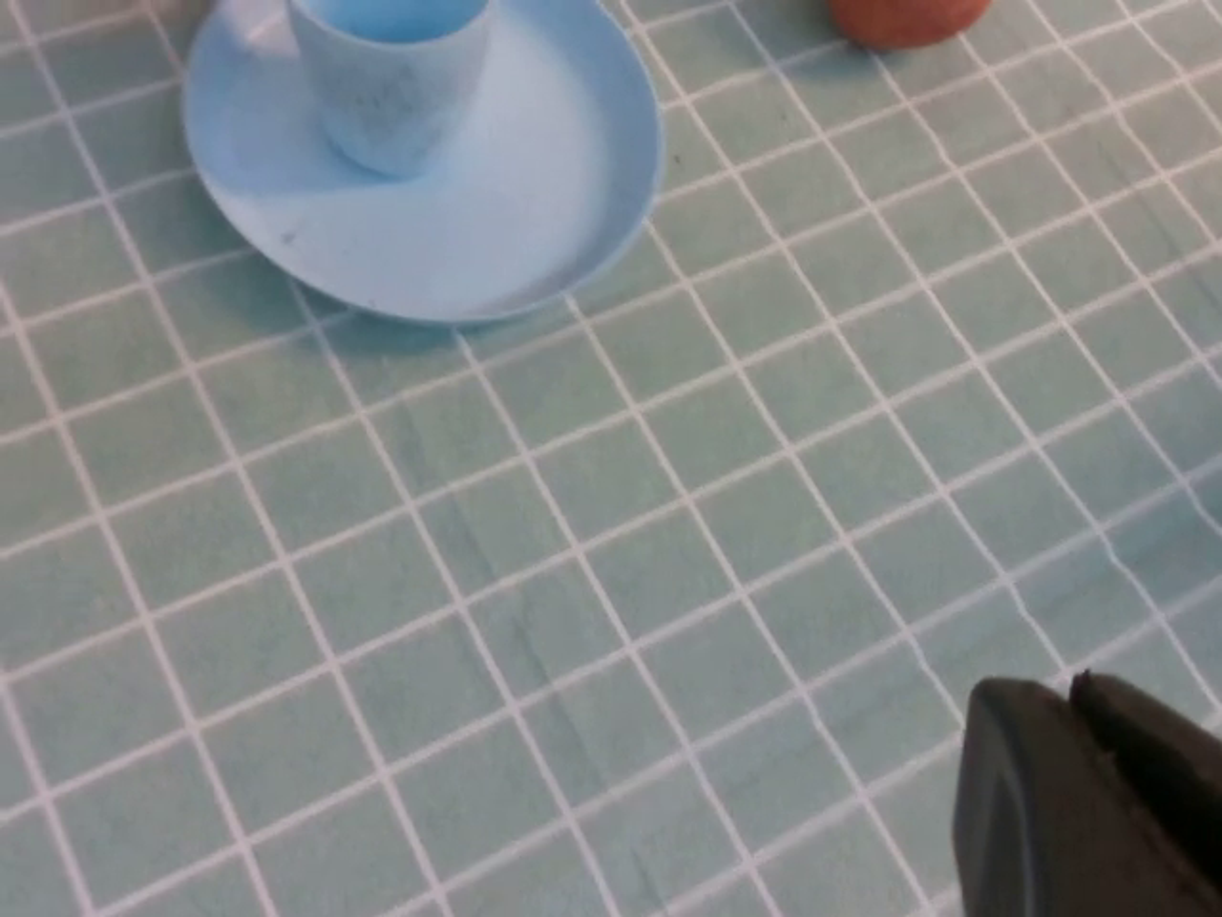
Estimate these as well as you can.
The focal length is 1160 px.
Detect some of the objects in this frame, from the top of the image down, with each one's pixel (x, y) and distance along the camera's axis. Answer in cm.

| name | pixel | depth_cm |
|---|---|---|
| light blue cup | [394, 83] | 40.6 |
| light blue plate | [554, 169] | 48.3 |

